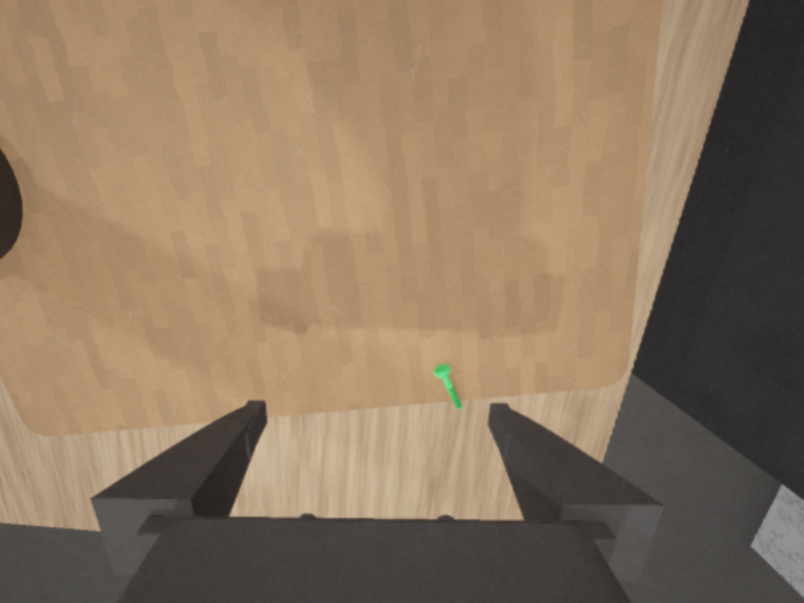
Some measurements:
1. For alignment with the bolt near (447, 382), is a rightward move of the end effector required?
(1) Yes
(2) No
1
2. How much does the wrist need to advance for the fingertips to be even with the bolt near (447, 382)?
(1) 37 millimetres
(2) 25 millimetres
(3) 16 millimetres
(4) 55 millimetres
4
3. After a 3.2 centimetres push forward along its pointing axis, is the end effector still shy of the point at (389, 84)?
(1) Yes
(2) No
1
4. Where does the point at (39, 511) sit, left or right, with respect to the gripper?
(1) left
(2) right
1
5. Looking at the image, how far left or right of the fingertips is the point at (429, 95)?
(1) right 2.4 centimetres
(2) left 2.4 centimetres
1
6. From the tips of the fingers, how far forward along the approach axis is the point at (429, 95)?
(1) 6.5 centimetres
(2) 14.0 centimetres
1
